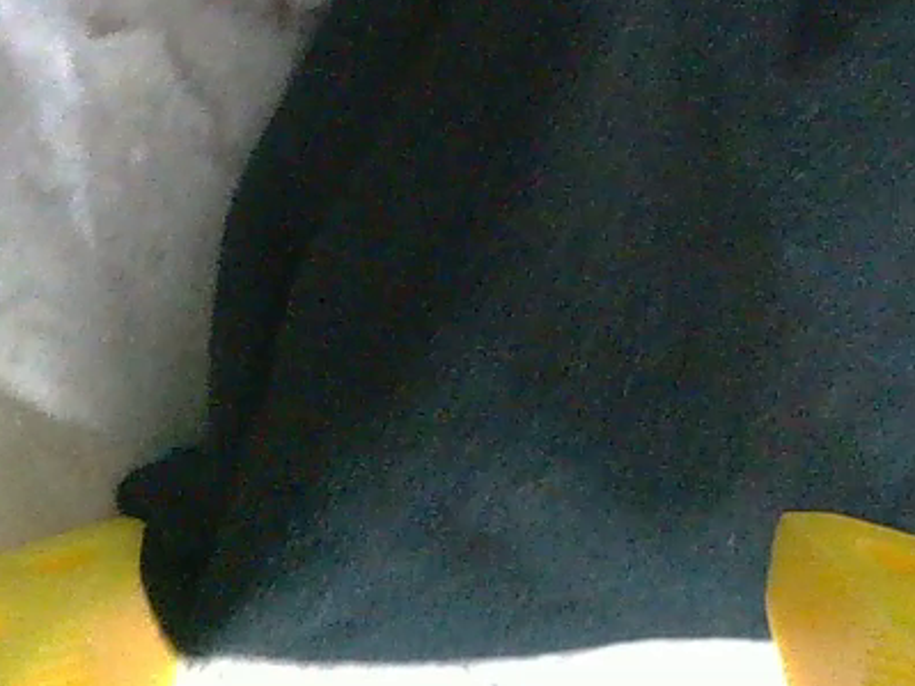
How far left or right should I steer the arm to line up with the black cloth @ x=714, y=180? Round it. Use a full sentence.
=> The horizontal offset in the image from the tool tip to the black cloth @ x=714, y=180 is 3 centimetres right.
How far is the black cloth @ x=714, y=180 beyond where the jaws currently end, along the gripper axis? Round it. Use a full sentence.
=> Ignoring sideways offset, the black cloth @ x=714, y=180 is ahead of the fingertips along the approach axis by 3 centimetres.
